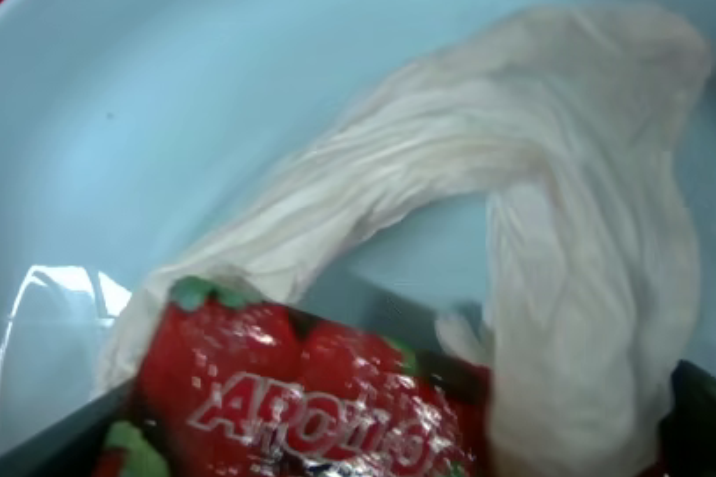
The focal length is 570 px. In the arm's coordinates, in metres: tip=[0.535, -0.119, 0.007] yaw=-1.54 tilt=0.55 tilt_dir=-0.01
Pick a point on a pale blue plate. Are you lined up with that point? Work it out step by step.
Pale blue plate: at (189, 44)
Where the gripper would land: (424, 390)
Error right in the picture ≈ -0.041 m
Error up in the picture ≈ 0.057 m
Picture right, in the arm's axes = (cos(yaw), sin(yaw)) = (cos(-1.54), sin(-1.54)) = (0.031, -1.000)
Picture up, in the arm's axes = (-sin(yaw), cos(yaw)) = (1.000, 0.031)
Move = error right * picture right + error up * picture up = -0.041 * (0.031, -1.000) + 0.057 * (1.000, 0.031) = (0.056, 0.043) m
New position = tip + move = (0.535, -0.119) + (0.056, 0.043) = (0.591, -0.076) m
Length of the move = sqrt(0.056^2 + 0.043^2) = 0.071 m
Lined up (within 0.02 m)? 0.071 >= 0.02, so no
